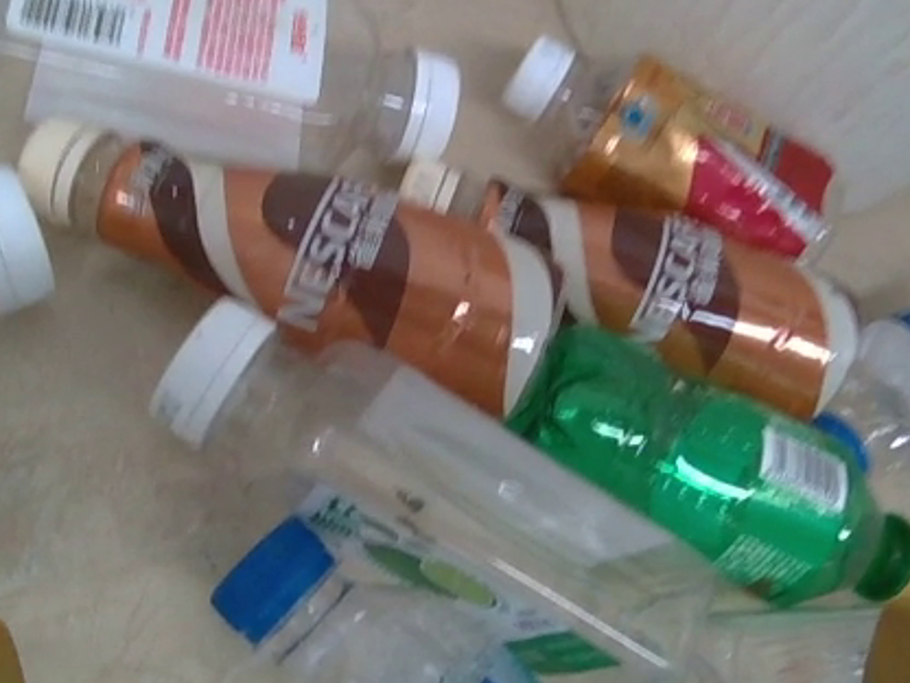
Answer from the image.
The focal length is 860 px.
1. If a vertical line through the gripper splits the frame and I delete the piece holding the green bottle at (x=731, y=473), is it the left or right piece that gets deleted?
Right
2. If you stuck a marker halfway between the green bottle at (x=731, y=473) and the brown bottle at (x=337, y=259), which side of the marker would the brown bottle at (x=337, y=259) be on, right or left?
Left
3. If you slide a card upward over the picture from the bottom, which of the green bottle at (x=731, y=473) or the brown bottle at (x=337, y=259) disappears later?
The brown bottle
